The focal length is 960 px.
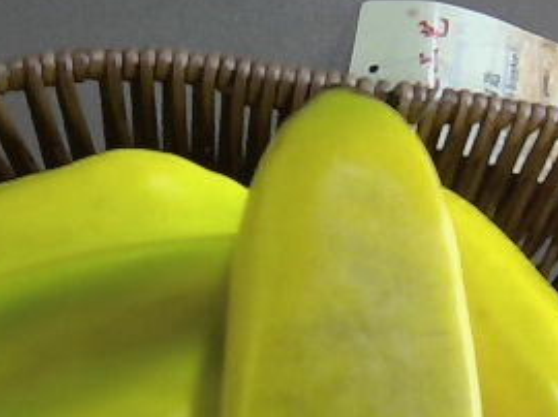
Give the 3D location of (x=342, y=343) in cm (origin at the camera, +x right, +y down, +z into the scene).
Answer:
(0.7, 1.6, 10.9)

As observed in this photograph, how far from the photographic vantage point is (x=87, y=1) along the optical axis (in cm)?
24.8

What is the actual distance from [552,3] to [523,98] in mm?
33

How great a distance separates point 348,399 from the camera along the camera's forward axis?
10.7cm

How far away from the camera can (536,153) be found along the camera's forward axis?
8.28 inches

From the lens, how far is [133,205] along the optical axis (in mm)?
169

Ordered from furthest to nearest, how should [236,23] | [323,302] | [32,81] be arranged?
[236,23] > [32,81] > [323,302]

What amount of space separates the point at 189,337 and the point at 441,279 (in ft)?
0.198

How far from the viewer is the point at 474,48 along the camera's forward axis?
0.824ft

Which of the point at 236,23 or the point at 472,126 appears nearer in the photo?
the point at 472,126

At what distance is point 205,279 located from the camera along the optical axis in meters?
0.161

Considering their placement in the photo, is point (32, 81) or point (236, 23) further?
point (236, 23)

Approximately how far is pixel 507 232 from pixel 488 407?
10.1cm

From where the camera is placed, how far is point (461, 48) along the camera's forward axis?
0.822 ft

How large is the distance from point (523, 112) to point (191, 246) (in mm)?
85

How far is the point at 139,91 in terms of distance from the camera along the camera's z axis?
0.657 ft

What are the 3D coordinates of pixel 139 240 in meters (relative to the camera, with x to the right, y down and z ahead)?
(-0.024, 0.005, 0.162)

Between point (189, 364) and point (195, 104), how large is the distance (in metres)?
0.064

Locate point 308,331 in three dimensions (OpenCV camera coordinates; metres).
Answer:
(0.003, 0.014, 0.111)

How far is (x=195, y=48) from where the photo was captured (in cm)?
24.9

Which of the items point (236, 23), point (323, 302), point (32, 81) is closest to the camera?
point (323, 302)

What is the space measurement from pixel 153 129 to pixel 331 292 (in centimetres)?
10.2
